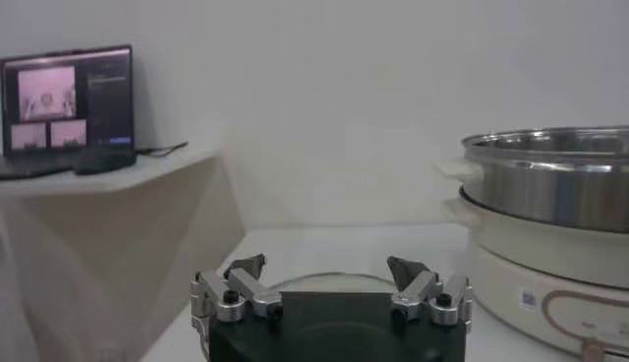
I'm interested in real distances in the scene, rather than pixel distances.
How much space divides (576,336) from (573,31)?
1.990ft

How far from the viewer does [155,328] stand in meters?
0.923

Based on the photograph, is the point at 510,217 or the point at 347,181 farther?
the point at 347,181

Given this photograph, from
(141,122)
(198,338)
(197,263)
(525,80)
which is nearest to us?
(198,338)

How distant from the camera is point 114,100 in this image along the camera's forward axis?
2.425ft

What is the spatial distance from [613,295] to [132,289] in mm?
1012

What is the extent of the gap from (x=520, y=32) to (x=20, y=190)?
937 millimetres

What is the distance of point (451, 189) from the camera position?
747 mm

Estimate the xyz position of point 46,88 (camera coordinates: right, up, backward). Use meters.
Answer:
(-0.640, 0.224, -0.760)

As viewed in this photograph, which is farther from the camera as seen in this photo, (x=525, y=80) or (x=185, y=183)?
(x=185, y=183)

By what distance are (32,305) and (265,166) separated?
82.2 cm

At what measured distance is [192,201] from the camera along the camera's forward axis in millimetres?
822

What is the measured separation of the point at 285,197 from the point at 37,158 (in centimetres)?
52.5

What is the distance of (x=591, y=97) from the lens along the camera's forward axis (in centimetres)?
66.6

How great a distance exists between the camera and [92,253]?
2.904 feet

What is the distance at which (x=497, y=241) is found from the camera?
1.282 ft

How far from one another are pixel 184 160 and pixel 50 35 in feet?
1.675

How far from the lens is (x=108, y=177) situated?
0.488m

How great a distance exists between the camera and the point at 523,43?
0.666 meters

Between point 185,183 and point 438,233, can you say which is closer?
point 438,233

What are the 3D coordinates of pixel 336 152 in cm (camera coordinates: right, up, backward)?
(4.8, 6.9, -75.6)

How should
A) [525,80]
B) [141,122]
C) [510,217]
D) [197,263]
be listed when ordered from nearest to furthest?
[510,217]
[525,80]
[141,122]
[197,263]

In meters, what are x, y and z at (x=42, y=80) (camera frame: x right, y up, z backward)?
(-0.650, 0.243, -0.761)
